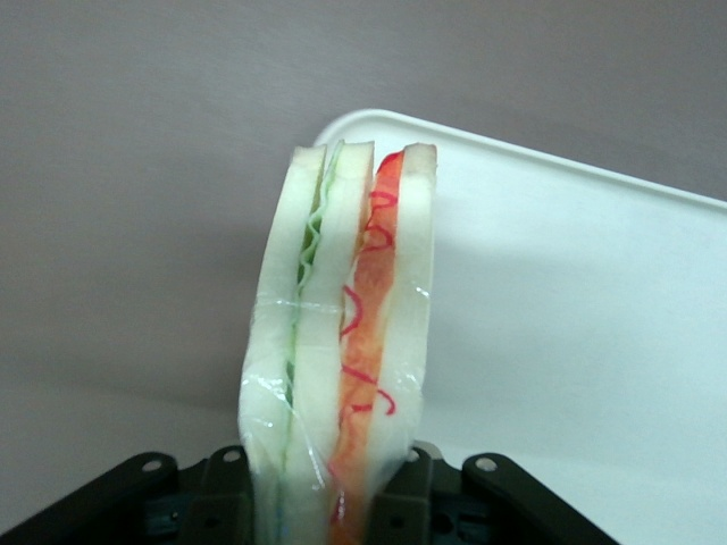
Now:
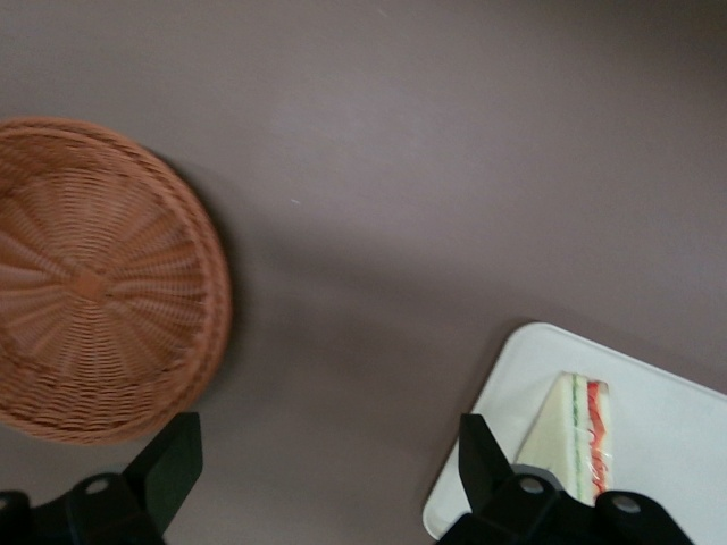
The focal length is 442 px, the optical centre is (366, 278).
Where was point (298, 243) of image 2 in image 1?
out of view
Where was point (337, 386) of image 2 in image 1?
[36, 301]
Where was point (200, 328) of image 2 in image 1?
out of view
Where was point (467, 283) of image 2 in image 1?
[213, 62]
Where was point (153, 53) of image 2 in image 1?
out of view
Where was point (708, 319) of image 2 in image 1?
[676, 66]
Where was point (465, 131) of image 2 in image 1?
out of view
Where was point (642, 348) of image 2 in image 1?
[564, 141]
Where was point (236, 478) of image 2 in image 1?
out of view
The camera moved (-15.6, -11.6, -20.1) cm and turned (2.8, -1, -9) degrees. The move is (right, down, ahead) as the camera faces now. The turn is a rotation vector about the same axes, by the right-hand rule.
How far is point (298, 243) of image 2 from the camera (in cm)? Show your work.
Same point in image 1: out of view, so can't triangulate
Estimated depth ≈ 42.6 cm
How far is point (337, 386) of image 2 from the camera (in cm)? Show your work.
Same point in image 1: (36, 301)
Lens distortion: small
Without the rotation = (36, 301) rotated by (-2.8, 1, 9) degrees = (46, 271)
Shift in x = 46 − 337 = -291 px
Pixels from centre = 46 − 366 = -320 px
Depth = (focal length × move right − pixels from centre × move ahead) ÷ shift = (442 × (-15.6) − (-320) × (-20.1)) ÷ (-291) = (-6895.2 − 6432) ÷ (-291) = -13327.2 ÷ (-291) = 45.8 cm
